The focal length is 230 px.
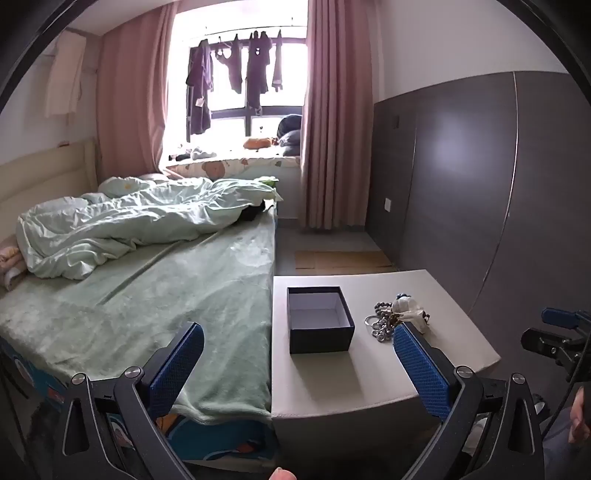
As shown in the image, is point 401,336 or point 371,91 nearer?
point 401,336

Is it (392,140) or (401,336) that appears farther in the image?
(392,140)

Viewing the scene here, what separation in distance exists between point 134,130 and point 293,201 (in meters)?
1.663

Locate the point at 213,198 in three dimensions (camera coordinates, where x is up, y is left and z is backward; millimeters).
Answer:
(270, 385, -972)

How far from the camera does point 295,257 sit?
1.593 metres

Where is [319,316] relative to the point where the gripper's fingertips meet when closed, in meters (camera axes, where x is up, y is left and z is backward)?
(-0.084, -0.045, -0.312)

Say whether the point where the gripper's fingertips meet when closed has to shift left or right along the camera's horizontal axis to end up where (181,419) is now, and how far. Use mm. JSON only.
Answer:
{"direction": "left", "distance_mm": 171}

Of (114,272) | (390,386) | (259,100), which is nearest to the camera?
(390,386)

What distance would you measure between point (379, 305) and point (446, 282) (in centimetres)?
70.4

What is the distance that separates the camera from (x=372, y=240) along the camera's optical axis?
1.882 m

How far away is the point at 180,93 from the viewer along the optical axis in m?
1.874

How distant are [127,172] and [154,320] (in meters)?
1.986

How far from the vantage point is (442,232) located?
37.53 inches

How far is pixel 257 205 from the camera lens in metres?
0.977

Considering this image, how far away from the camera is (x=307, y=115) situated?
150.5 cm

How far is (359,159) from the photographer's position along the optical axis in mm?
1701

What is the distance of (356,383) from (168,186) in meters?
1.362

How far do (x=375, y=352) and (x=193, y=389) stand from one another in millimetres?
307

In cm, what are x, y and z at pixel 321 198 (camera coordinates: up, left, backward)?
(47.4, -19.7, -181.3)

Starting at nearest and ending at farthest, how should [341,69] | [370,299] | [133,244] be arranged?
[370,299], [133,244], [341,69]

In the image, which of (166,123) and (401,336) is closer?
(401,336)

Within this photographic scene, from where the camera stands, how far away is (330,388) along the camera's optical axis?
29.7 centimetres

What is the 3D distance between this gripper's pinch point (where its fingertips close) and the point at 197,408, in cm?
25.8

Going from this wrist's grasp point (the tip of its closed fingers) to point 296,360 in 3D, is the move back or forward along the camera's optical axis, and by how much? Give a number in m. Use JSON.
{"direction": "forward", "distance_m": 0.217}

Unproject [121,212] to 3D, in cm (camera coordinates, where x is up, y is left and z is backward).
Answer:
(20.7, 81.5, -80.7)

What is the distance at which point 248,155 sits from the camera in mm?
1925

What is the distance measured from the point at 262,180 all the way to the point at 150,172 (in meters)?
1.099
